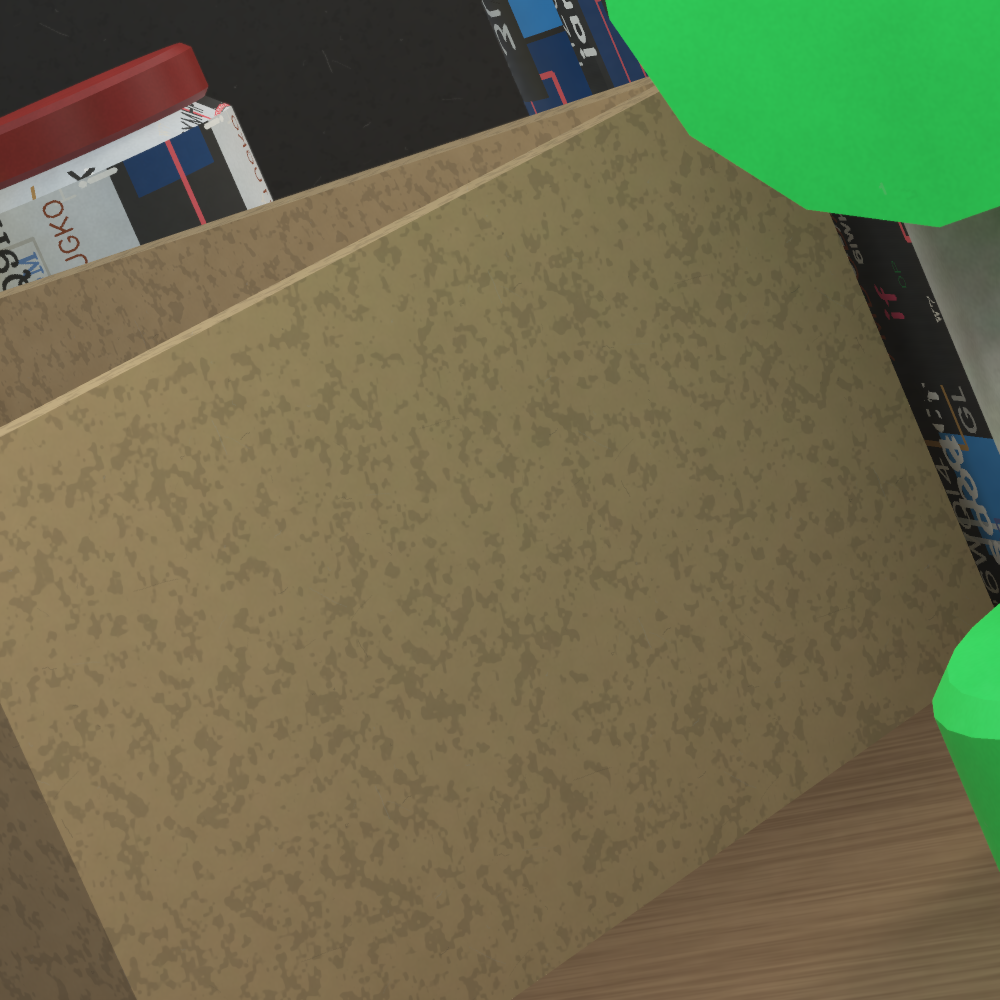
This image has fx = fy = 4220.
In this photo, of the point at (563,36) and the point at (707,831), the more distant one is the point at (563,36).
As far as I can tell, the point at (143,275) is 34.9 inches from the camera.
Of the point at (650,282) and the point at (3,420), the camera is closer to the point at (650,282).
In this image, the depth of the point at (102,643) is roughly 25.4 inches.
Seen from the camera, the point at (465,828) lies at a depth of 27.0 inches.
